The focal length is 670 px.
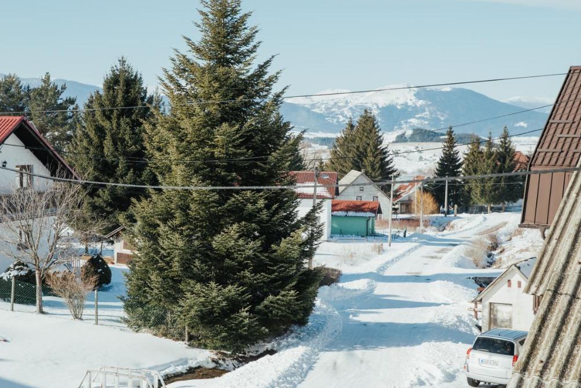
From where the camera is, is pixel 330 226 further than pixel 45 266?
Yes

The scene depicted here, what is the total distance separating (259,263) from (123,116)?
19978mm

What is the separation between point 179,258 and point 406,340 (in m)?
9.53

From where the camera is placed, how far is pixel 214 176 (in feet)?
78.4

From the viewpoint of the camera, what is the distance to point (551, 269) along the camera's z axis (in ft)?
16.5

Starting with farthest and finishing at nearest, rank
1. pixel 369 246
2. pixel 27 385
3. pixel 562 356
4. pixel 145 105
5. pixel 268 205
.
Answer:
pixel 369 246
pixel 145 105
pixel 268 205
pixel 27 385
pixel 562 356

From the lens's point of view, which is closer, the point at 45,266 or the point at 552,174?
the point at 552,174

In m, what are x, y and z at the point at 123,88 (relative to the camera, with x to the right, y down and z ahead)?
(-10.12, -6.37, 40.41)

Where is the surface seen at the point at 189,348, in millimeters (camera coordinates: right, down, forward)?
(-3587, 5480, 23805)

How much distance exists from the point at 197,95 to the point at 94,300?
10.9 m

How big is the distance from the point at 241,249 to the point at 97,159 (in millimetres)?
20007

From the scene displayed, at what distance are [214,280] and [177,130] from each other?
566 centimetres

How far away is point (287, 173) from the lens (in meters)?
25.2

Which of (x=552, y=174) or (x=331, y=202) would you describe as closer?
(x=552, y=174)

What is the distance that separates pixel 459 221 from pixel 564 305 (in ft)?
252

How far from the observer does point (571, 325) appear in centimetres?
464

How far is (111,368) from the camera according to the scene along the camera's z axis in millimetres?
19765

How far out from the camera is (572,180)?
5562 millimetres

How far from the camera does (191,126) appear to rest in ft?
78.1

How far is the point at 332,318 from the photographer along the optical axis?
97.4 ft

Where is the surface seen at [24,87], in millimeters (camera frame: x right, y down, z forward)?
(-29221, -11649, 73401)

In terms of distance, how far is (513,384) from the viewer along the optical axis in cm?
452

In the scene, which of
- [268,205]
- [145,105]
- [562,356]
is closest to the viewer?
[562,356]
